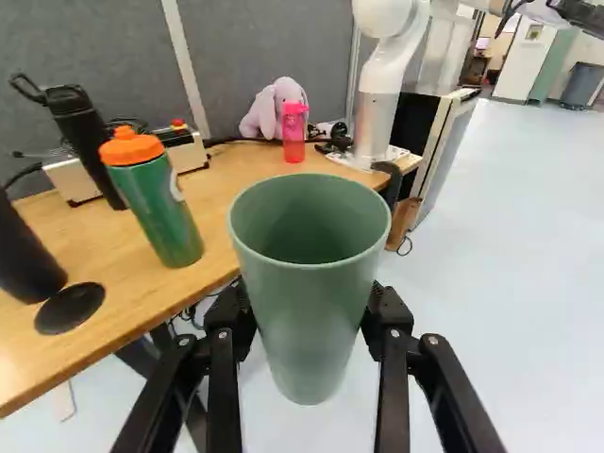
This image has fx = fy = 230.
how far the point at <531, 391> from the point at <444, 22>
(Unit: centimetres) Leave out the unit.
228.2
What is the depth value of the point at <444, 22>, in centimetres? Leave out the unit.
159.4
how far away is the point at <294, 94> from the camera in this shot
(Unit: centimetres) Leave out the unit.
74.7
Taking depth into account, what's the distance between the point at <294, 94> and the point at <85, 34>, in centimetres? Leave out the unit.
55.7
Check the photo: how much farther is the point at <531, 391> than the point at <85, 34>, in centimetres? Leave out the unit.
26.8
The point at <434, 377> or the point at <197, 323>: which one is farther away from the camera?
point at <197, 323>
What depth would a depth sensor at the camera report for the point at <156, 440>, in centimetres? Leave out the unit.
8.3
